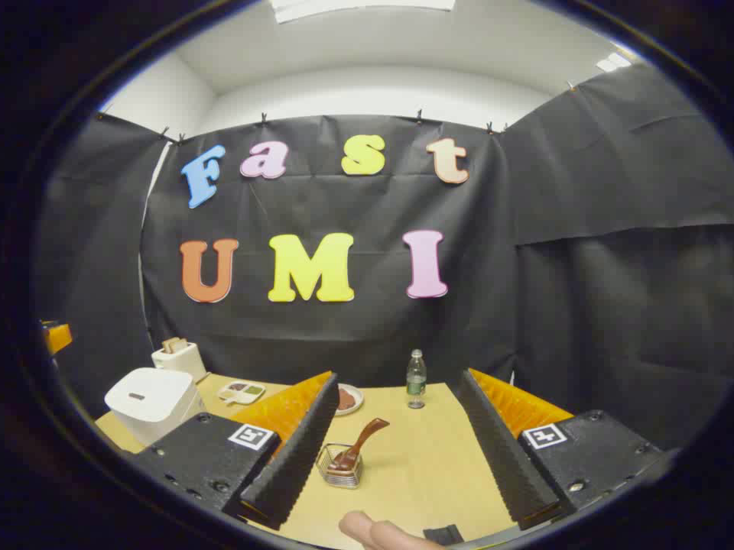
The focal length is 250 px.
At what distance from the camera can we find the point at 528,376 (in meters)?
0.82

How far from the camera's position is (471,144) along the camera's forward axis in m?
1.00

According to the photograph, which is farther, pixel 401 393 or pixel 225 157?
pixel 225 157

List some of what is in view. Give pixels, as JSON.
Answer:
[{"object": "chopstick holder", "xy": [341, 468]}]

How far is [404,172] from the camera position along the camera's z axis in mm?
1013

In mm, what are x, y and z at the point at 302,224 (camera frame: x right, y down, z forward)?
(-274, -240, 989)

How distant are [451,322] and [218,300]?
102.0 cm

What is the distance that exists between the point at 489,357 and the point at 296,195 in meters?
1.19

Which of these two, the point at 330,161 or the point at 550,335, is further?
the point at 330,161

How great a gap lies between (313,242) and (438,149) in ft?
2.51

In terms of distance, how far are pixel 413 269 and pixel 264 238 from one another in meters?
0.64

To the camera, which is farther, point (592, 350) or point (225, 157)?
point (225, 157)

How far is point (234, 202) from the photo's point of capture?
962 millimetres

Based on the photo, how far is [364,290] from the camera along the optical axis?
3.218 feet

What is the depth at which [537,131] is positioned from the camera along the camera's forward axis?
0.71 m

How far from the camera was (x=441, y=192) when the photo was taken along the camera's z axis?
3.288 ft

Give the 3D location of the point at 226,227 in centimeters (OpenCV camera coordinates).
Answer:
(-63.6, -24.2, 95.6)

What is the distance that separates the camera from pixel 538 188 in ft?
2.58
